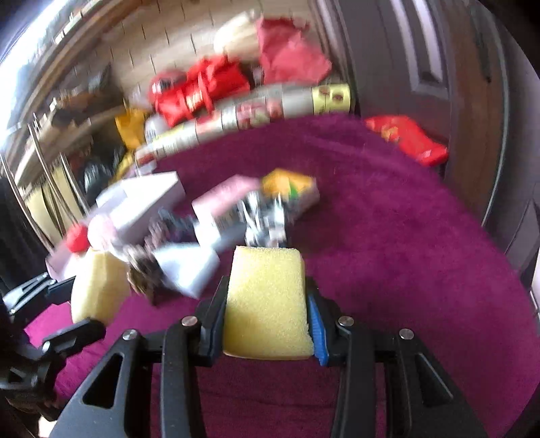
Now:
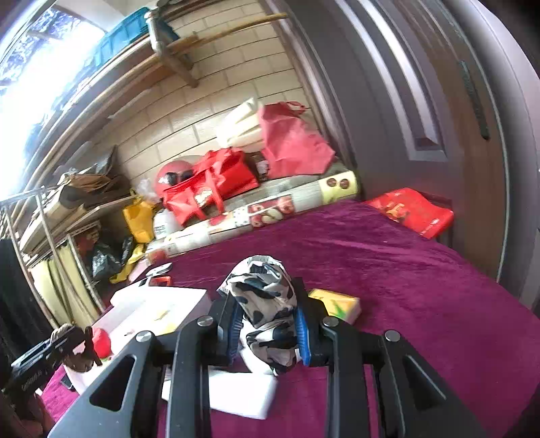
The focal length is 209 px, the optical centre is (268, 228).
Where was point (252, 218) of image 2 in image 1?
[240, 118]
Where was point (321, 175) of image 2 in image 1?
[315, 84]
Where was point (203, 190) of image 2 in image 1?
[194, 93]
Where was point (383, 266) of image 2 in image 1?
[355, 165]
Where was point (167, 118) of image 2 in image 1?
[164, 32]
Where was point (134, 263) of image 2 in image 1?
[123, 170]
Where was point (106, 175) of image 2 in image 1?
[99, 92]
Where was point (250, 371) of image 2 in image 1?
[199, 242]
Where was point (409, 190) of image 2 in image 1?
[406, 119]
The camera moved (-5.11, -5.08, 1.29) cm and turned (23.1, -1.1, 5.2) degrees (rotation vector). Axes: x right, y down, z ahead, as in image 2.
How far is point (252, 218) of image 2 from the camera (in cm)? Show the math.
Same point in image 1: (240, 118)
Lens distortion: too large to triangulate
Depth by eye ≈ 72.9 cm
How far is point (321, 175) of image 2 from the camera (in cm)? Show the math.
Same point in image 1: (315, 84)
Lens distortion: too large to triangulate
Depth by eye ≈ 74.3 cm
